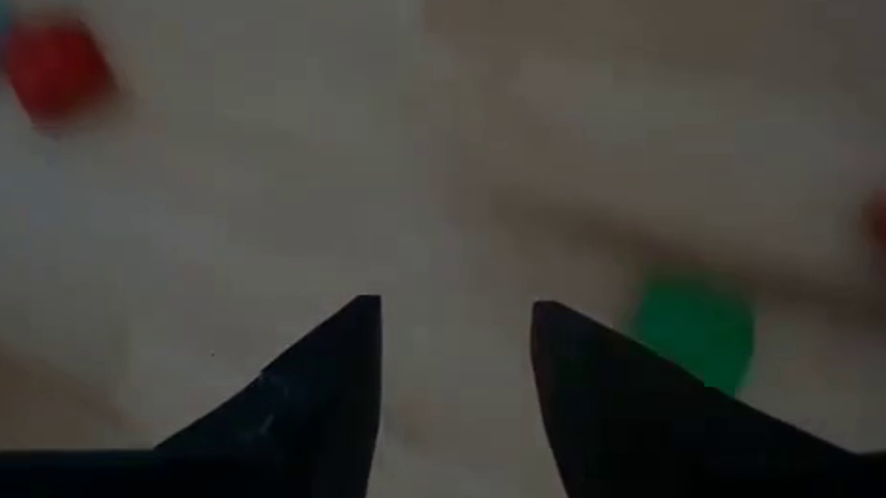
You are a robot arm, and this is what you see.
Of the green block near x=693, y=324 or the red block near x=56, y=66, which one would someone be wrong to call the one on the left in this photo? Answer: the green block
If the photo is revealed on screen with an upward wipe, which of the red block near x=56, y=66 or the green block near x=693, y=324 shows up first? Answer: the green block
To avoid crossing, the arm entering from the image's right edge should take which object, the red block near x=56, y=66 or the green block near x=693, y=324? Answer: the green block
